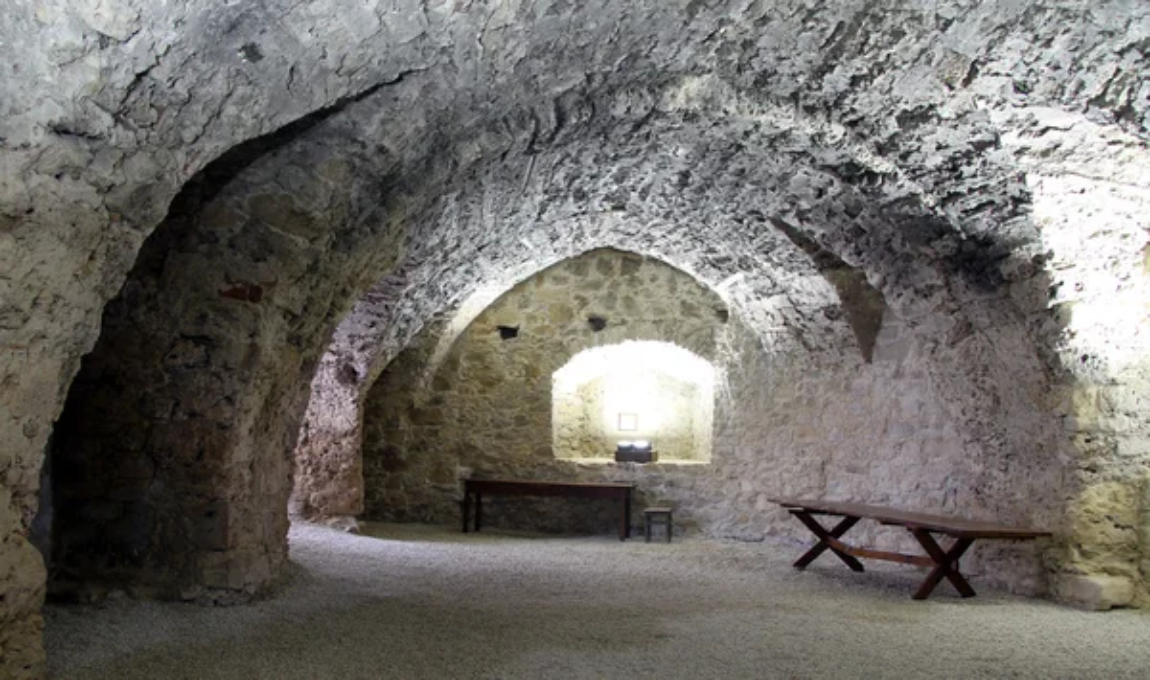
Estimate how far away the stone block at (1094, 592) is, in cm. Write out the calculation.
Edge pixels: (1055, 591), (1135, 593)
Actual span ≈ 39.6 cm
Span in pixels = √((1135 − 1055)² + (593 − 591)²) = 80 px
Focal length ≈ 950 px
Depth = focal length × actual span ÷ span in pixels = 950 × 39.6 ÷ 80 = 470.2 cm
